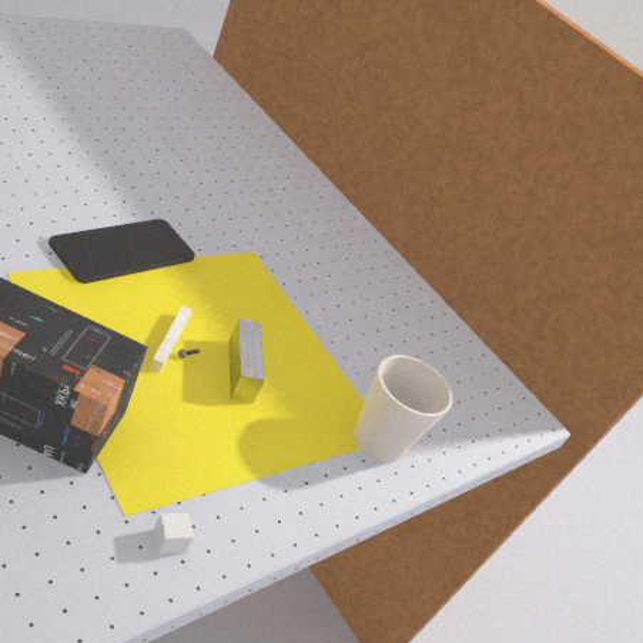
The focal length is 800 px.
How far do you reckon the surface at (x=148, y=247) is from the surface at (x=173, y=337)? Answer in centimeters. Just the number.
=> 15.6
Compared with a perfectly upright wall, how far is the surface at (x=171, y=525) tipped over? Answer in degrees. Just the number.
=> 89
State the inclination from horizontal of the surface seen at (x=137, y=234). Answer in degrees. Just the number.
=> 0
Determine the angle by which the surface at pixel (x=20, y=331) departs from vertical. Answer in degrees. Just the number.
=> 90
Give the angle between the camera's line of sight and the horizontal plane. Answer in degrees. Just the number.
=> 36
